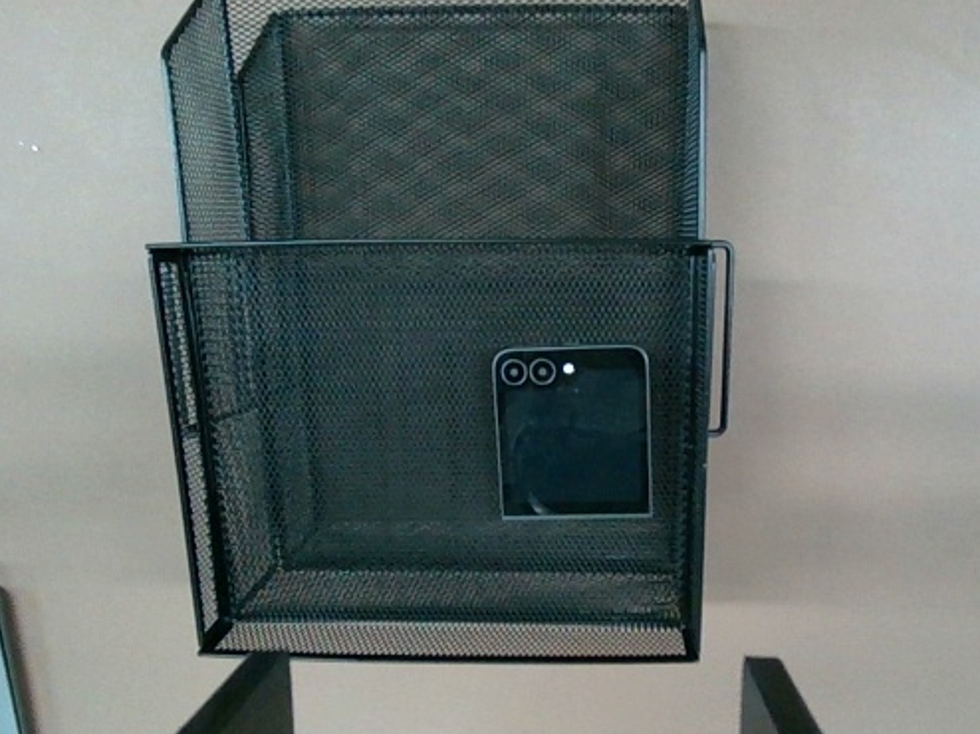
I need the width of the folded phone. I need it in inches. Close to 2.8 in.
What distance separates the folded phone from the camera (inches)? Roughly 14.1 in from the viewpoint.
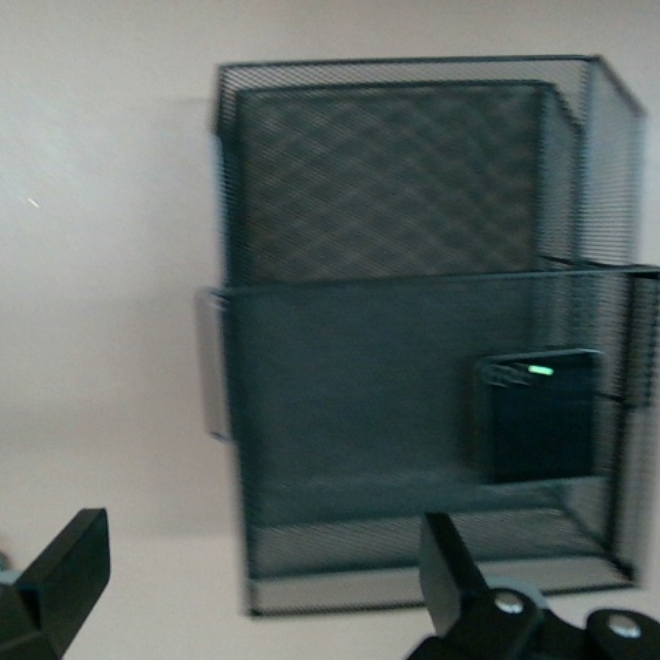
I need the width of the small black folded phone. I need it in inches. Close to 2.8 in.
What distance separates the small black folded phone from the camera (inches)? Roughly 12.4 in from the viewpoint.
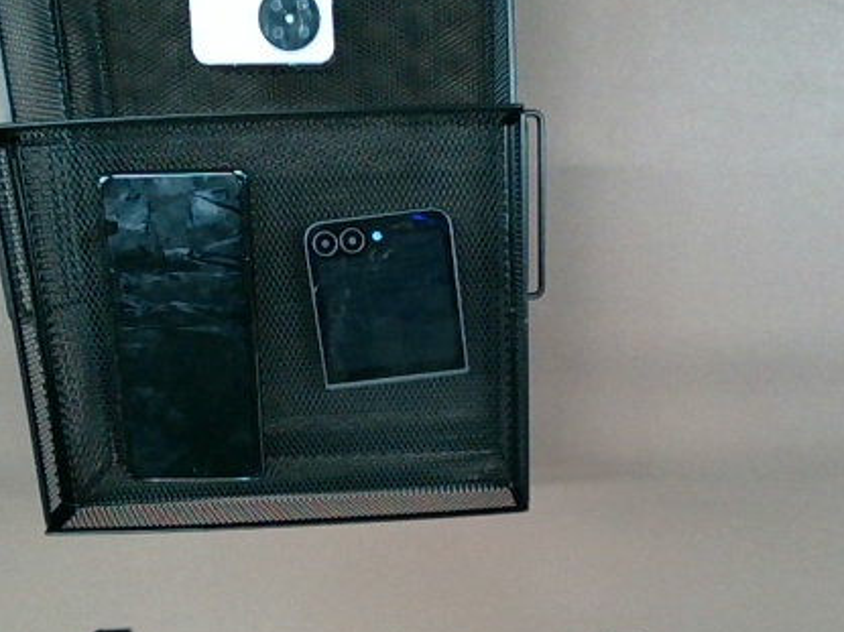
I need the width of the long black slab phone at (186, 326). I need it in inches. Close to 2.7 in.
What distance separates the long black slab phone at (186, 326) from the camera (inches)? Roughly 15.2 in from the viewpoint.
